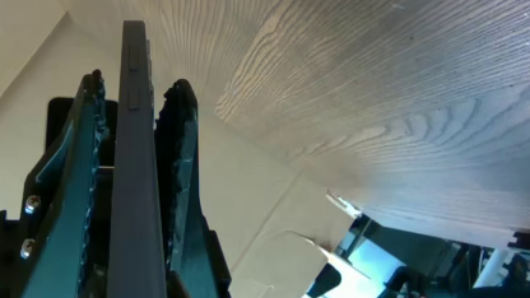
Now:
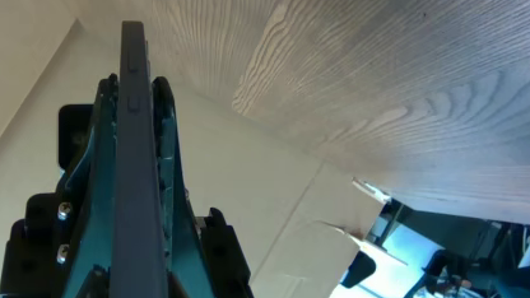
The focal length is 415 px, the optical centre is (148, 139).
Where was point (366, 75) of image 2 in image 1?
[349, 92]
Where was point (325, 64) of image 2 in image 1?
[311, 78]
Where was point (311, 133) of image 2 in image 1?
[290, 144]
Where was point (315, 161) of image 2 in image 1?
[291, 172]
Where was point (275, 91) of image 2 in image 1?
[259, 100]
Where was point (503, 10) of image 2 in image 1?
[485, 41]
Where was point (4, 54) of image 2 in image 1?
out of view
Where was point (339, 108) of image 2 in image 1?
[320, 122]
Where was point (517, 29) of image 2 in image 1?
[496, 60]
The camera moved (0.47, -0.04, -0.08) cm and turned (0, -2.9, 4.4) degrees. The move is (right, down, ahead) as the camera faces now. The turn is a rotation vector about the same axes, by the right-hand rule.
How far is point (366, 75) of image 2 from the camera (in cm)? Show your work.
Match in image 1: (349, 92)
Lens distortion: small
With the camera's turn undone = (349, 92) rotated by (0, 2.9, -4.4) degrees = (371, 74)
Shift in x = 371 − 366 = 5 px, too small to triangulate
Depth ≈ 39.7 cm
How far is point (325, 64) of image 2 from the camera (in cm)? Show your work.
Match in image 1: (311, 78)
Lens distortion: small
With the camera's turn undone = (311, 78) rotated by (0, 2.9, -4.4) degrees = (330, 63)
Shift in x = 330 − 325 = 5 px, too small to triangulate
Depth ≈ 42.5 cm
